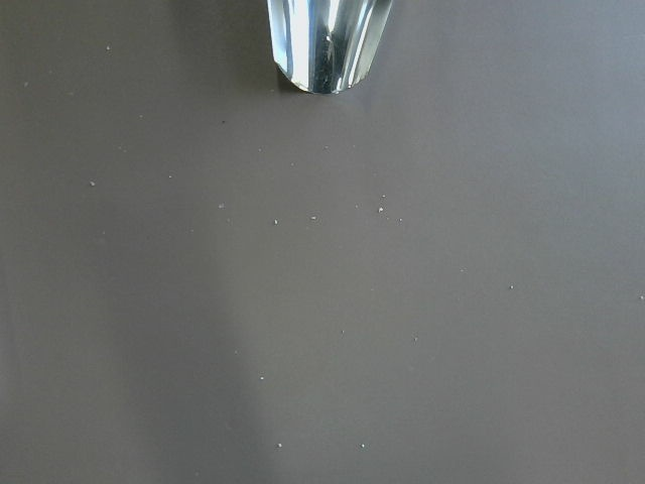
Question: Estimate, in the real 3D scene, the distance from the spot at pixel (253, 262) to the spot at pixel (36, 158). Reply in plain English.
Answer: It's about 175 millimetres.

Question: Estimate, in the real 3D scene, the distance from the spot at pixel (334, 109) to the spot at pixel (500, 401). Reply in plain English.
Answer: It's about 266 millimetres.

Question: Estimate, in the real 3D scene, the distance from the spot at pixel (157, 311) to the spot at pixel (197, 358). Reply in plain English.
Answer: It's about 47 millimetres.

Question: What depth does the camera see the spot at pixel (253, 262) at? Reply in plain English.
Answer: The depth is 356 millimetres.

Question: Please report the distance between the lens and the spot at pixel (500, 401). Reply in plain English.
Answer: The depth is 375 millimetres.

